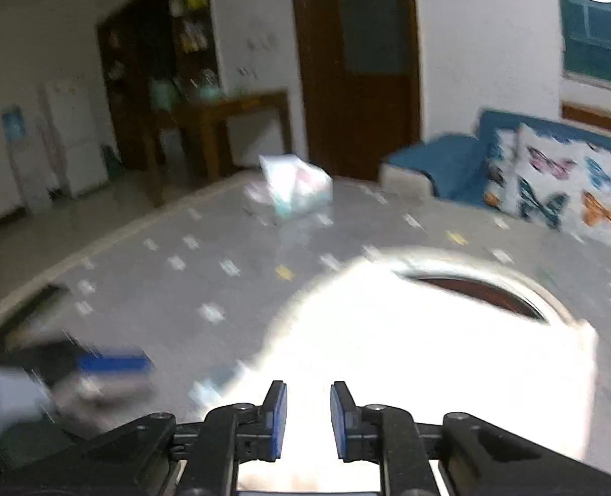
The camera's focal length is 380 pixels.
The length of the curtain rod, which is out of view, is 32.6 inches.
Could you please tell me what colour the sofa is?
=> The sofa is blue.
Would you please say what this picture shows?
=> The picture shows a robot gripper in front of a cream cloth spread on a grey patterned tabletop, in a room with furniture behind it.
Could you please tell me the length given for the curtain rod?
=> The curtain rod's given length is 32.6 inches.
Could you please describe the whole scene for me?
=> A dark gripper with two fingers reaches over a table with a grey patterned surface, where a pale cloth lies spread out and a tissue box stands further back. Behind the table are a sofa with butterfly-patterned cushions, a brown door and a wooden side table. Much of the view is slightly blurry.
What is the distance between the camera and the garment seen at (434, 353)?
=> 0.31 m or so.
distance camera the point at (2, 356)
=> The point at (2, 356) sits about 0.19 m away.
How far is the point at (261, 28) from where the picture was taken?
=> It's roughly 2.38 m from the lens.
